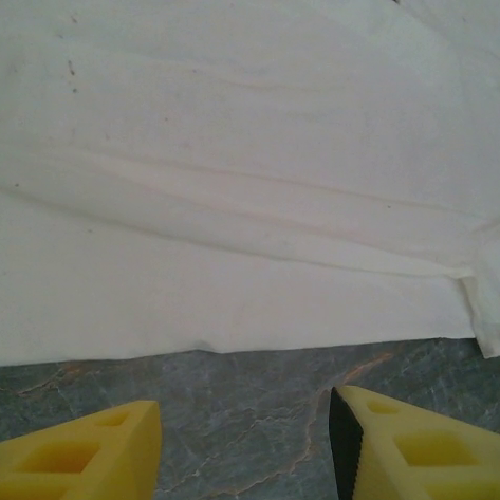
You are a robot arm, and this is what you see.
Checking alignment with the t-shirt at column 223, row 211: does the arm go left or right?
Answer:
Left, no doubt.
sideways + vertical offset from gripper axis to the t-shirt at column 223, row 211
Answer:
Move the gripper 15 mm to the left and 26 mm down.
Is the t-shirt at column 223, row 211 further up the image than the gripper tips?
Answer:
Yes.
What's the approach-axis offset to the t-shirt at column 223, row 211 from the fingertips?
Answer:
Close to 200 mm.
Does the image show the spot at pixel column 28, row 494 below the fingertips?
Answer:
Yes.
